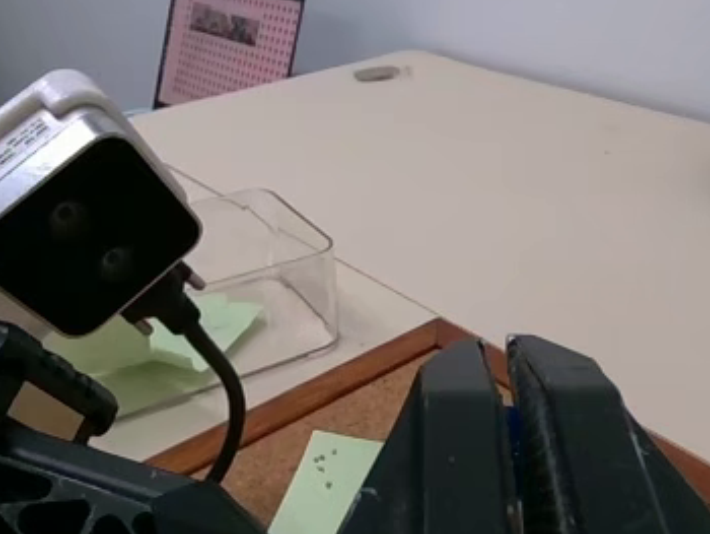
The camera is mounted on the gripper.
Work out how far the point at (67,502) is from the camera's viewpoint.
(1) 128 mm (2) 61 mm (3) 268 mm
1
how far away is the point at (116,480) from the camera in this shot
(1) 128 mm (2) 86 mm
1
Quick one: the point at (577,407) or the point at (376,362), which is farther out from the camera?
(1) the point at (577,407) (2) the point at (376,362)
2
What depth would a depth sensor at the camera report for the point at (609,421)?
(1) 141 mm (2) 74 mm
2
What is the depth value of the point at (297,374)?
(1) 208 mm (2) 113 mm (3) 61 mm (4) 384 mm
4
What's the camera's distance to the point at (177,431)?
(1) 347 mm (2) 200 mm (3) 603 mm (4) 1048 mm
1
